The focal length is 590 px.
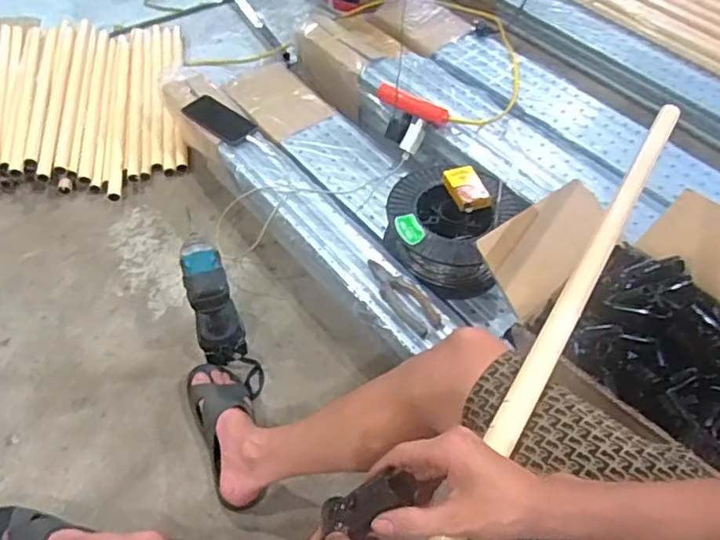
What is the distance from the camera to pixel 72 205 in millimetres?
1259

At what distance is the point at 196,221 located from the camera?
125.1 cm

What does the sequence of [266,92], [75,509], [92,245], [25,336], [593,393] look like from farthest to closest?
[266,92] > [92,245] > [25,336] > [75,509] > [593,393]

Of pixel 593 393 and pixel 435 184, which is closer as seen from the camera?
pixel 593 393

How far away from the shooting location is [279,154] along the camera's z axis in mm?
1175

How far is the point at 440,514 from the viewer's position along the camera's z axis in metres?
0.433

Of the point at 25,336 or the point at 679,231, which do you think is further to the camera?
the point at 25,336

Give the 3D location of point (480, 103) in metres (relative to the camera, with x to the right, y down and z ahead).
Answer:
(0.284, -0.391, 1.396)

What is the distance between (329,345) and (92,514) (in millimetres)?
462

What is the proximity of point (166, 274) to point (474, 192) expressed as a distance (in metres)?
0.619

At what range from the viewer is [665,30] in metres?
1.561

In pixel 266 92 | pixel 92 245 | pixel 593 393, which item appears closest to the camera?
pixel 593 393

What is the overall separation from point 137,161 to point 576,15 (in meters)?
1.220

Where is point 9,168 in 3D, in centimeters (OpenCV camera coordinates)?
(-73.1, -21.2, 123.4)

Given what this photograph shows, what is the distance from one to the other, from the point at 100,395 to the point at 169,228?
382 millimetres

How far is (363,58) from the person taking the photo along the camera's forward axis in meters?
1.359

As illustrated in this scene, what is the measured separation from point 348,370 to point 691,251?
1.956ft

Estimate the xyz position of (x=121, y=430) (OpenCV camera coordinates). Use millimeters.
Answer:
(-391, 263, 970)

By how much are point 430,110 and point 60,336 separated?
829mm

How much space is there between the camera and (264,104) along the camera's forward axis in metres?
1.314

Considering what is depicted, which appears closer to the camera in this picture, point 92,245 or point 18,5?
point 92,245

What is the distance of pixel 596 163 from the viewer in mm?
1280

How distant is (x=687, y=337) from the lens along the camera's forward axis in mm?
803
